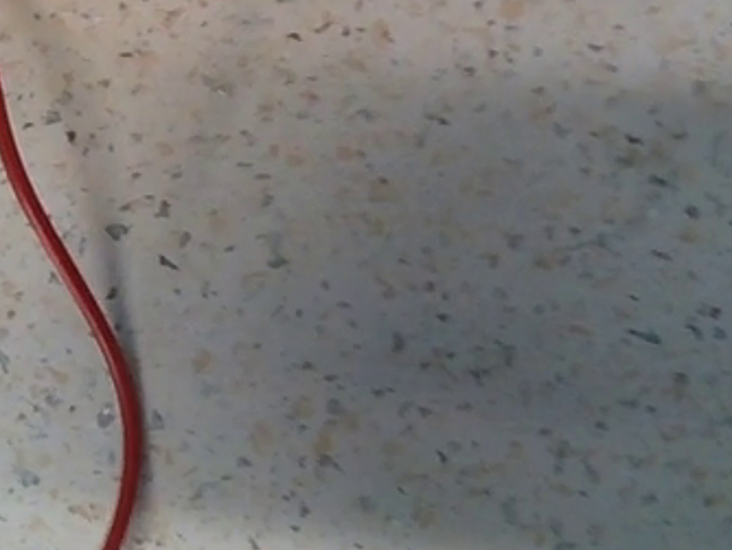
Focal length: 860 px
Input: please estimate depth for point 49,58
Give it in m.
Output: Estimated at 0.167 m.
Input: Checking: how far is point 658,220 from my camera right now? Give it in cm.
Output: It's 14.6 cm away.
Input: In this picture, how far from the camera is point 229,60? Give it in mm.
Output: Approximately 161 mm.
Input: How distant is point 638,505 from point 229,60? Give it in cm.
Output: Close to 10.8 cm.
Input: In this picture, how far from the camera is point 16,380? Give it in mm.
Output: About 162 mm.
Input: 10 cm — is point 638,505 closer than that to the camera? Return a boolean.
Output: false
